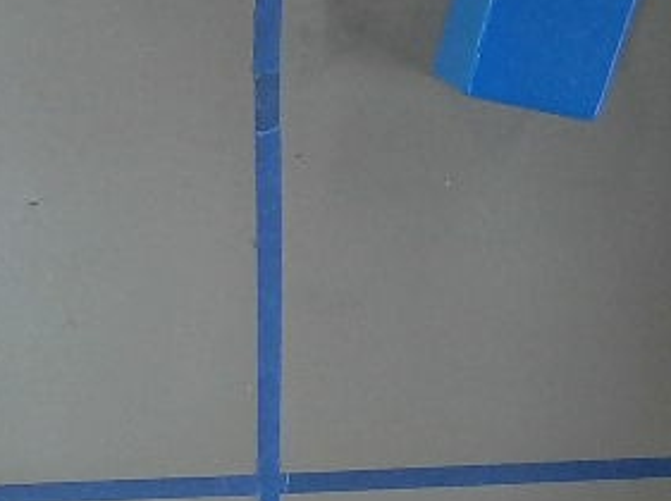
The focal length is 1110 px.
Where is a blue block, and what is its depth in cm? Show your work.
Position in the image: (536, 32)
Endpoints: (453, 11), (620, 53)
Span in pixels = √((620 - 453)² + (53 - 11)²) = 172 px
Actual span ≈ 6.0 cm
Distance from the camera = focal length · actual span / span in pixels = 1110 · 6.0 / 172 = 38.7 cm
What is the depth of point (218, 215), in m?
0.446
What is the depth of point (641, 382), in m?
0.475
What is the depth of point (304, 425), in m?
0.477
